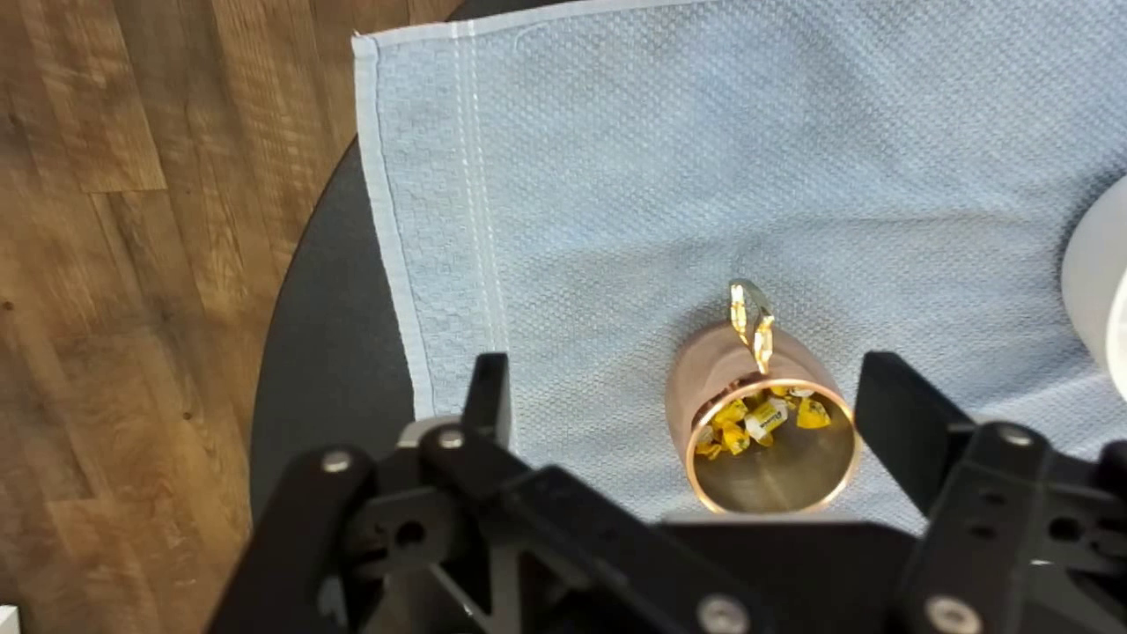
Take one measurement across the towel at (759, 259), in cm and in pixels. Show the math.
Actual span ≈ 39.9 cm
Edges: (384, 259), (1060, 259)
Span in pixels = 1060 − 384 = 676 px
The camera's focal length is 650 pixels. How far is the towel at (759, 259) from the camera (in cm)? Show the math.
Depth = focal length × actual span ÷ span in pixels = 650 × 39.9 ÷ 676 = 38.4 cm
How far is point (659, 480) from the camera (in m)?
0.44
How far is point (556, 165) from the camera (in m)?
0.36
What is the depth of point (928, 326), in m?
0.40
